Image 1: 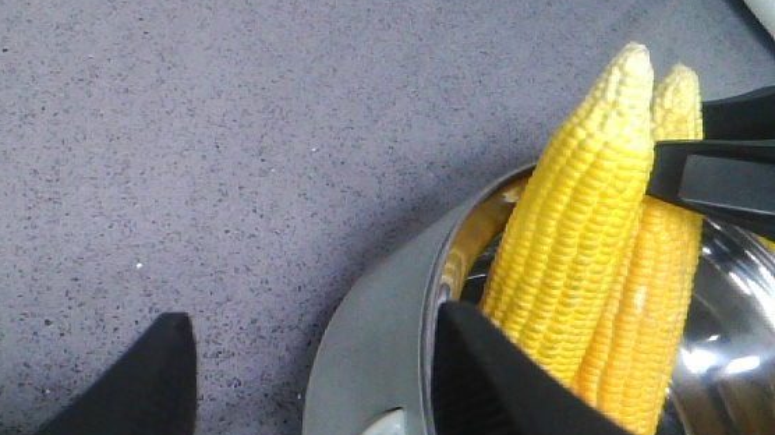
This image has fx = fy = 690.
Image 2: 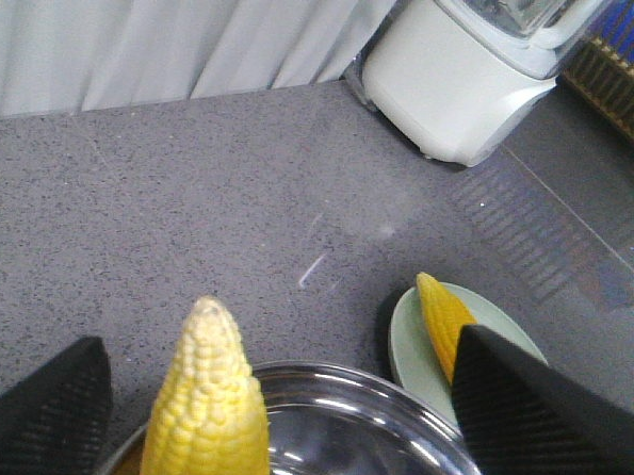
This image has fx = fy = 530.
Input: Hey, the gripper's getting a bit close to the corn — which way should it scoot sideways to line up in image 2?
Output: left
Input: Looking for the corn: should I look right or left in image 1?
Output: right
